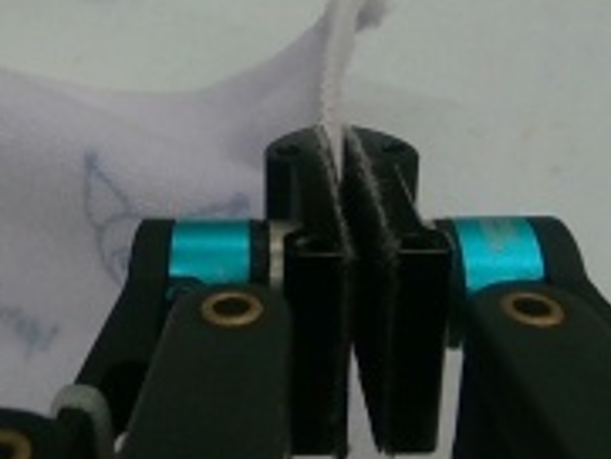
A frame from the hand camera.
The scene depth at the spot at (x=136, y=183) is 14.0 centimeters.
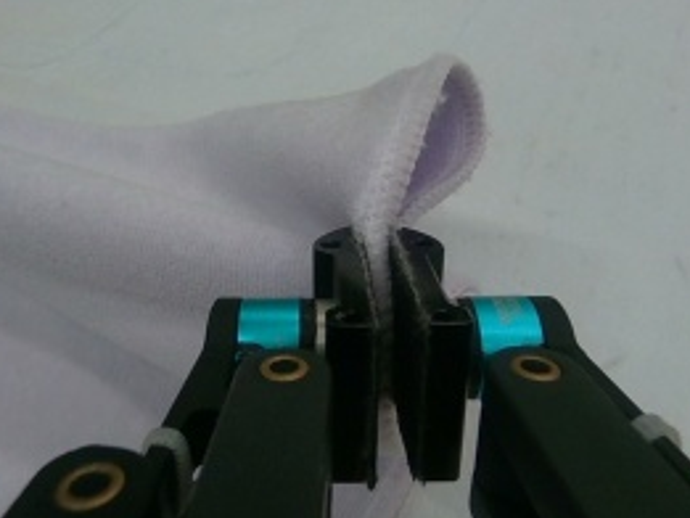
The scene depth at the spot at (x=543, y=151) is 21.3 centimeters.
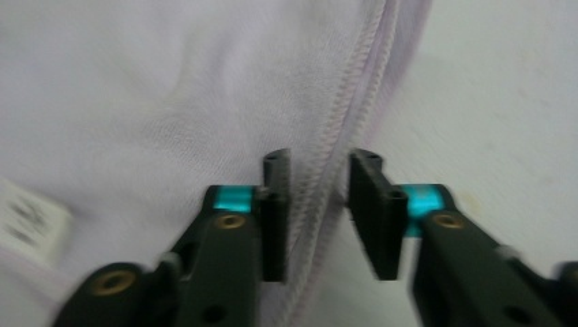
The scene depth at the spot at (x=123, y=229) is 13.5 centimeters.
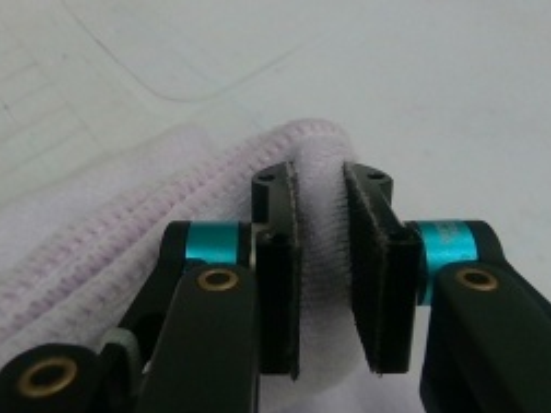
The scene depth at the spot at (x=420, y=125) is 20.5 centimeters.
